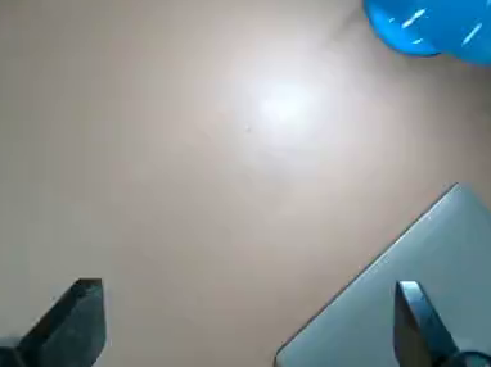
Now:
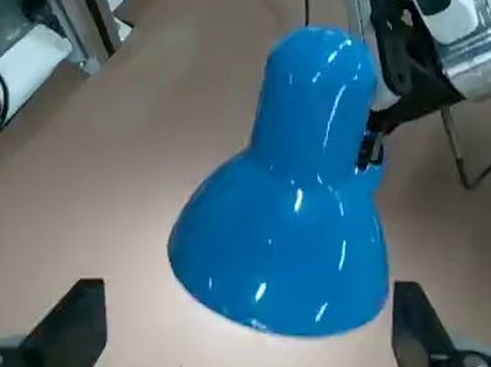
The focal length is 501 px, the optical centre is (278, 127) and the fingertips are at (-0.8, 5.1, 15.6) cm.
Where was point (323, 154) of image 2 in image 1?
out of view
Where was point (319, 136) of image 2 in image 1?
out of view
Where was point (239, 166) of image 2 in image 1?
out of view
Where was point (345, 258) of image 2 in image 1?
[488, 7]
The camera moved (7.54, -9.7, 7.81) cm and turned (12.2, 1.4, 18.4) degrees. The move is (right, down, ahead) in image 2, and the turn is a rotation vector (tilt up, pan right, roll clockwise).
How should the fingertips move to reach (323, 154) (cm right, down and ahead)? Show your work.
In image 1: out of view, so can't triangulate
Estimated depth ≈ 22.2 cm
Right of the camera = (x − centre x) × depth ÷ focal length = (323 − 278) × 22.2 ÷ 501 = 2.0 cm
Down from the camera = (y − centre y) × depth ÷ focal length = (154 − 127) × 22.2 ÷ 501 = 1.2 cm
Offset = (right, down, depth) − fingertips = (2.0, 1.2, 22.2) − (-0.8, 5.1, 15.6) = (2.8, -3.9, 6.6) cm
Between the fingers? no
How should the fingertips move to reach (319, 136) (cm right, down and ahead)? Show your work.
In image 1: out of view, so can't triangulate
Estimated depth ≈ 22.0 cm
Right of the camera = (x − centre x) × depth ÷ focal length = (319 − 278) × 22.0 ÷ 501 = 1.8 cm
Down from the camera = (y − centre y) × depth ÷ focal length = (136 − 127) × 22.0 ÷ 501 = 0.4 cm
Offset = (right, down, depth) − fingertips = (1.8, 0.4, 22.0) − (-0.8, 5.1, 15.6) = (2.6, -4.7, 6.4) cm
Between the fingers? no
